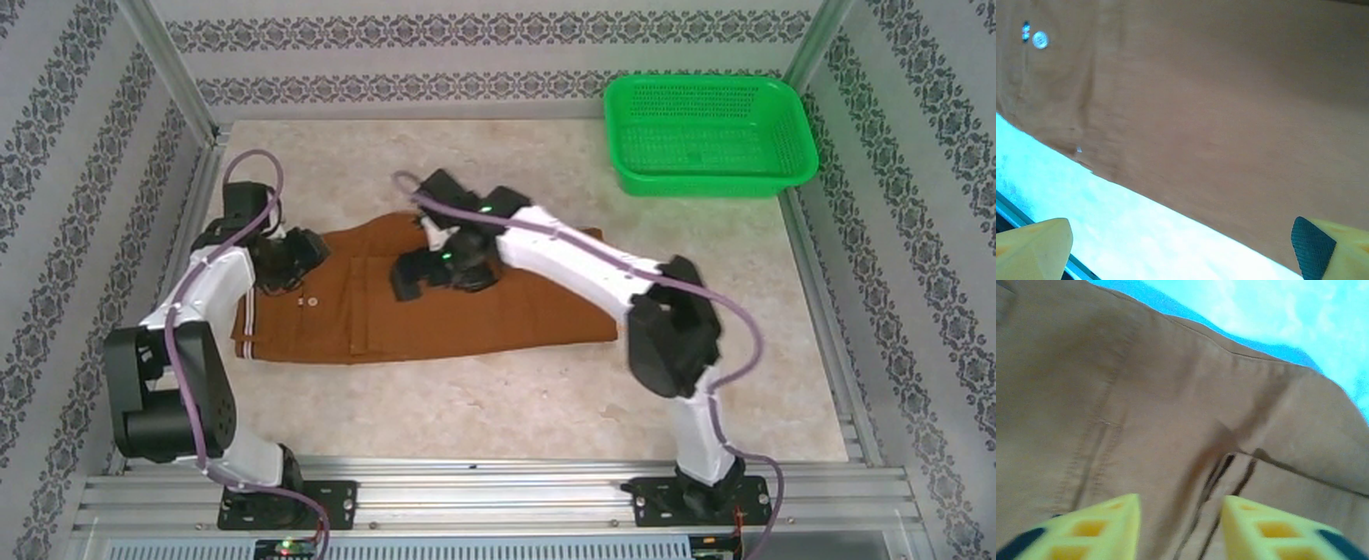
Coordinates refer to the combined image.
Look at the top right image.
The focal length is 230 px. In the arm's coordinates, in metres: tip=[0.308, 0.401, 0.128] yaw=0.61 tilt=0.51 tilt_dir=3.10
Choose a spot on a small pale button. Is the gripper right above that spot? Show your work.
Small pale button: pixel (1040, 40)
Spot straight below the gripper: (1237, 164)
Error right in the image ≈ -0.228 m
Error up in the image ≈ 0.128 m
Image right, in the arm's axes = (cos(yaw), sin(yaw)) = (cos(0.61), sin(0.61)) = (0.820, 0.573)
Image up, in the arm's axes = (-sin(yaw), cos(yaw)) = (-0.573, 0.820)
Move = error right · image right + error up · image up = -0.228 · (0.820, 0.573) + 0.128 · (-0.573, 0.820) = (-0.260, -0.026) m
New position = tip + move = (0.308, 0.401) + (-0.260, -0.026) = (0.048, 0.375) m
Length of the move = √((-0.260)² + (-0.026)²) = 0.261 m
Lined up (within 0.02 m)? 0.261 ≥ 0.02, so no
